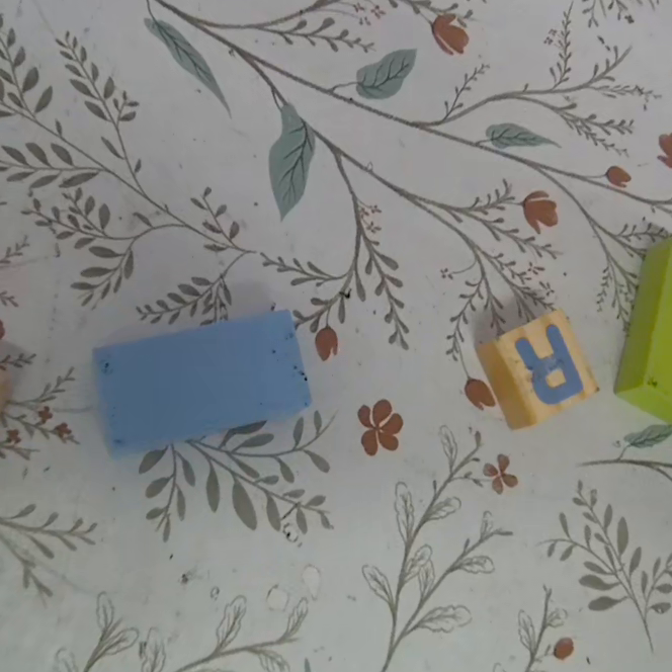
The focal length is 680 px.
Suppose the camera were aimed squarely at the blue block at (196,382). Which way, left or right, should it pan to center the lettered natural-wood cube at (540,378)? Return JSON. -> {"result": "right"}
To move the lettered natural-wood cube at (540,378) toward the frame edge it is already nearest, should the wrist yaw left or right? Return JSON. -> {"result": "left"}
